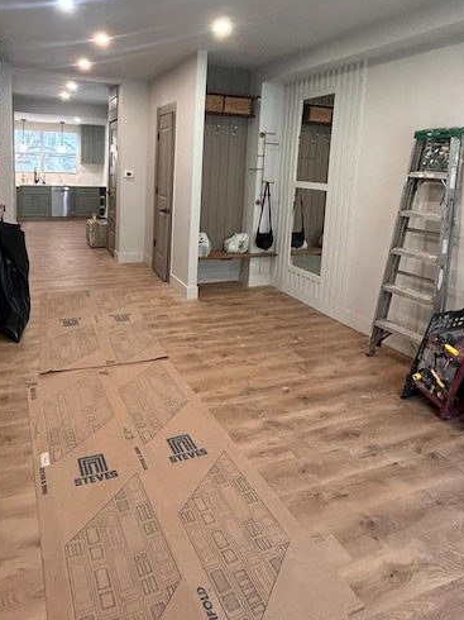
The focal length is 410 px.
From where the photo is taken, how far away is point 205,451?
7.87 ft

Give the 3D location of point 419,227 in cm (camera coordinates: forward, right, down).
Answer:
(342, 148, -71)

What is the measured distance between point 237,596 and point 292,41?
399cm

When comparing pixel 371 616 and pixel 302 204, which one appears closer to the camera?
pixel 371 616

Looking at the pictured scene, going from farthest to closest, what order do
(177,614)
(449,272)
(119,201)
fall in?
(119,201), (449,272), (177,614)

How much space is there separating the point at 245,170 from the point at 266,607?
14.1ft

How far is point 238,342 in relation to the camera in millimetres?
3716

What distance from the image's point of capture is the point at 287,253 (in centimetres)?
505

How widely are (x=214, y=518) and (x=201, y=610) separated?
385mm

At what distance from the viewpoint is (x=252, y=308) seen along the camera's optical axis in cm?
454

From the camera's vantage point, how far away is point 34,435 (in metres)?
2.36

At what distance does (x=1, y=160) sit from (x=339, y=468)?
4925 mm

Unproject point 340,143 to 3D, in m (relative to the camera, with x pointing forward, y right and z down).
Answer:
(4.00, 1.08, -1.69)

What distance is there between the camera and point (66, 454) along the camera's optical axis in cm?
226

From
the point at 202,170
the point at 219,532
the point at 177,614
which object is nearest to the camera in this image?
the point at 177,614

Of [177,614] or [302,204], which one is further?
[302,204]

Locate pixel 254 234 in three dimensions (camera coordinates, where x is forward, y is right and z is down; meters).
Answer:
(5.12, 0.27, -0.98)

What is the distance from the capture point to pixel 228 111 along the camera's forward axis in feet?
14.6

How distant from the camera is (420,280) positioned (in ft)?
11.6

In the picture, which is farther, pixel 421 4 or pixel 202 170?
pixel 202 170

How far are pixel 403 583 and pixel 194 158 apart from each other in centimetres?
356

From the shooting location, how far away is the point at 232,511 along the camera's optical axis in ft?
6.75

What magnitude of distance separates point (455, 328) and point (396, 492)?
1.27 m
